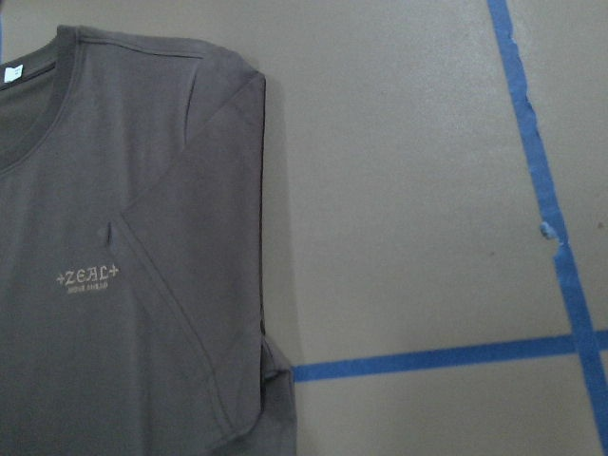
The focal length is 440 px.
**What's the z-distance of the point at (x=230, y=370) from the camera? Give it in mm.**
267 mm.

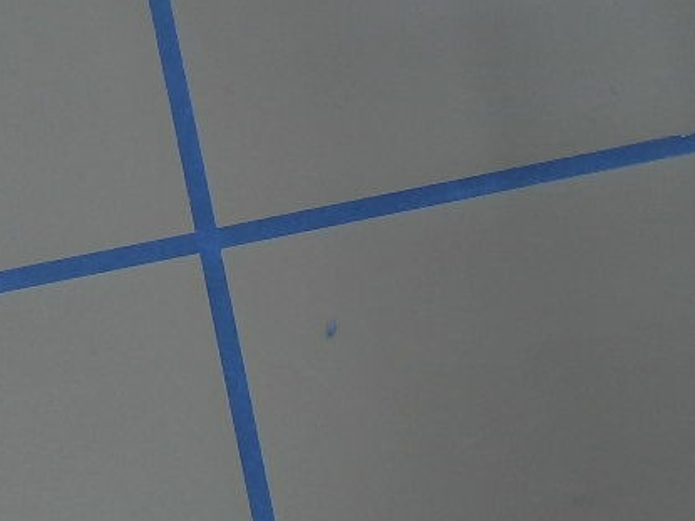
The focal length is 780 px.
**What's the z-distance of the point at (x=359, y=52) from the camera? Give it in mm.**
377 mm.

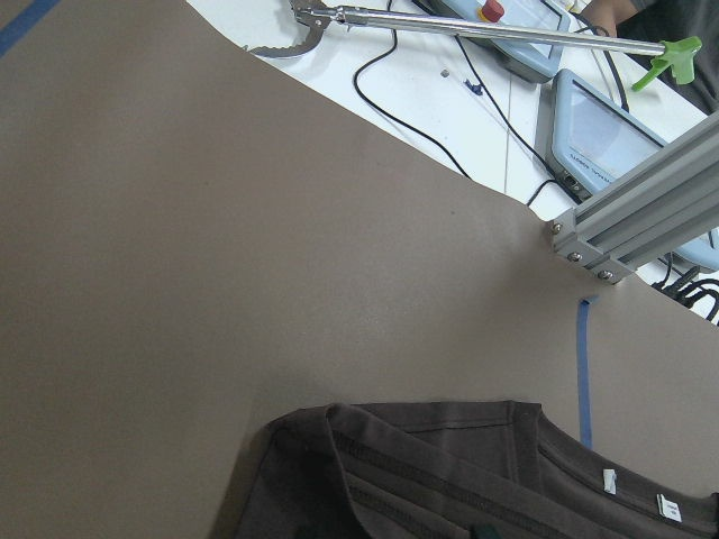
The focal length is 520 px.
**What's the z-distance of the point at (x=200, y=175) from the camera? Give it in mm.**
288 mm.

